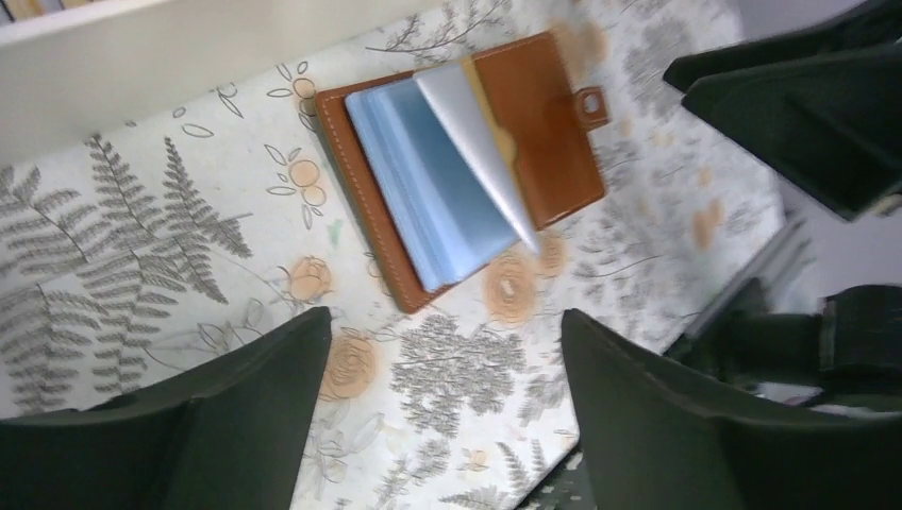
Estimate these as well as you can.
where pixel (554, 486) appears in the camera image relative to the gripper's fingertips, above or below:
Below
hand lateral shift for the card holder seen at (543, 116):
Right by 0.053 m
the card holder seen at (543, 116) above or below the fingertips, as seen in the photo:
Above
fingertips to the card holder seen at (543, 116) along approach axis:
0.149 m
